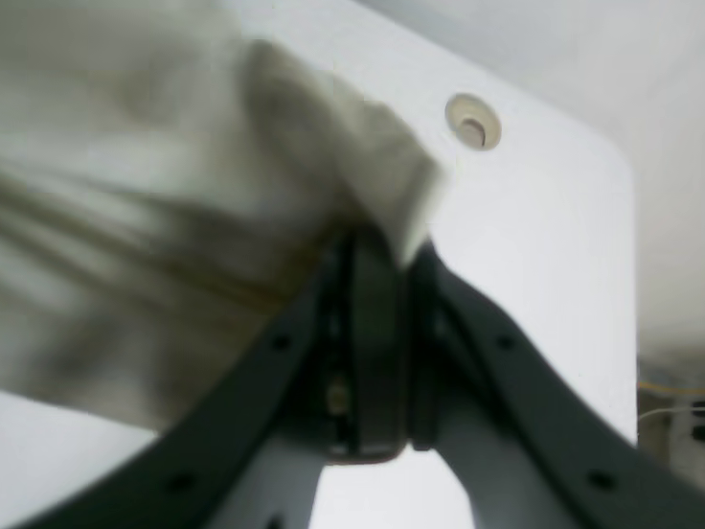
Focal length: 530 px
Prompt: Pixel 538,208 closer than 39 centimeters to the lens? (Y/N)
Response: N.

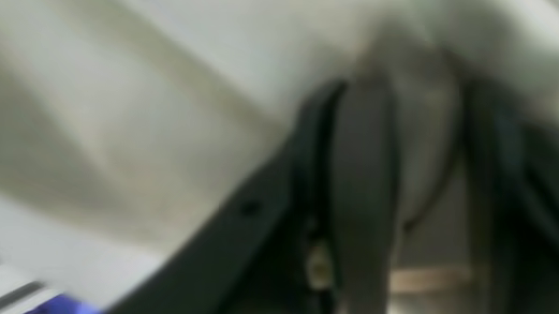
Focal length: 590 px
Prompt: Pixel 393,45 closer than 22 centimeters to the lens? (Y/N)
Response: Y.

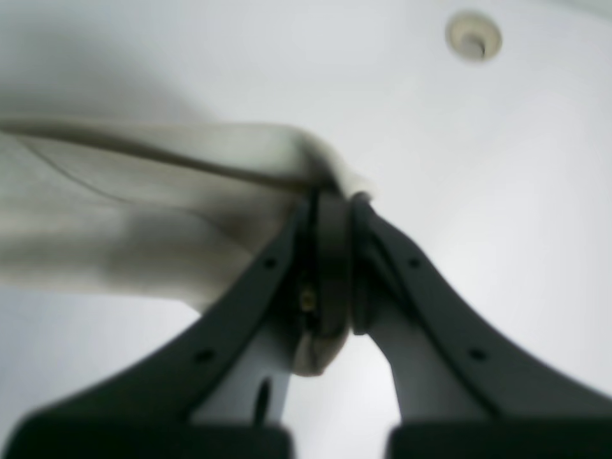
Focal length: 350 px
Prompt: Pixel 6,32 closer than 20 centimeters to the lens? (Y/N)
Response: N.

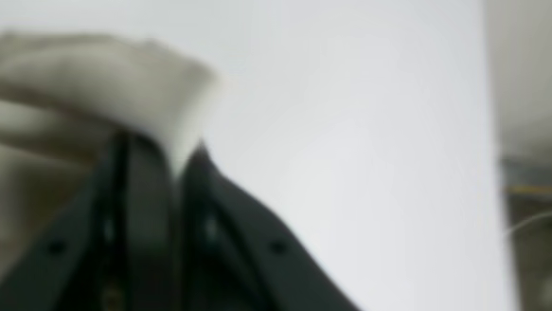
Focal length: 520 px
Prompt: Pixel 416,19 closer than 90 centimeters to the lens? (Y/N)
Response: Y.

